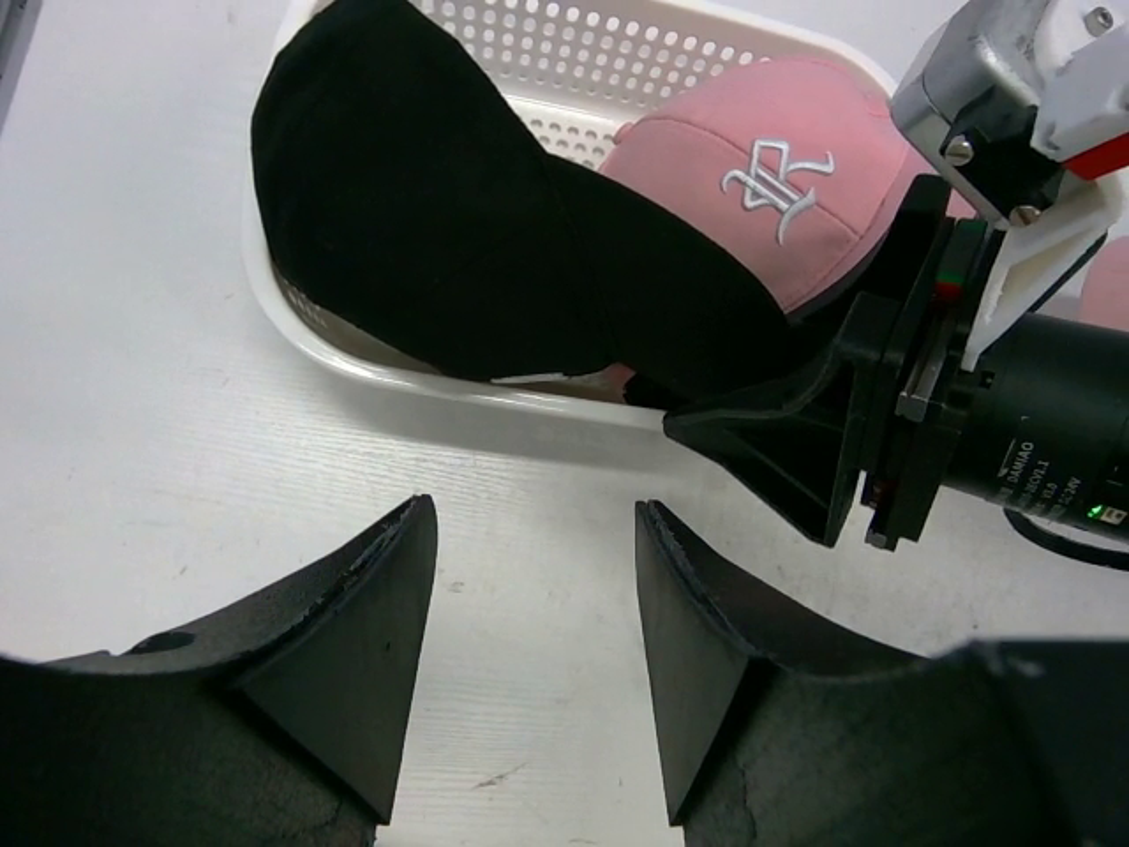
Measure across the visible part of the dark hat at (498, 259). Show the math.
Real size ≈ 20.0 cm
Edges: (268, 79), (658, 385)
Size in pixels = √((658 - 268)² + (385 - 79)²) = 496 px
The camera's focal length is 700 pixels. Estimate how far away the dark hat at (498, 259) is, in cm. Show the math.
Distance from the camera = focal length · real size / size in pixels = 700 · 20.0 / 496 = 28.2 cm
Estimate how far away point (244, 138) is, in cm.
40.5
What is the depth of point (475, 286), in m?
0.262
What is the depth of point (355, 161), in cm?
25.0
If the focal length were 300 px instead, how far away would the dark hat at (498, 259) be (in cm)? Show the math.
Distance from the camera = focal length · real size / size in pixels = 300 · 20.0 / 496 = 12.1 cm
